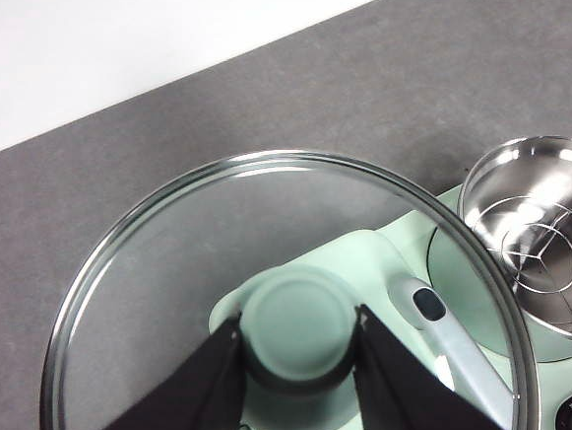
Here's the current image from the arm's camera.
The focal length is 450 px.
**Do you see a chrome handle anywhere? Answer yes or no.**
Yes

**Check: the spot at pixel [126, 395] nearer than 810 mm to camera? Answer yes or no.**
Yes

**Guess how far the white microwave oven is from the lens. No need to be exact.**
White microwave oven not visible

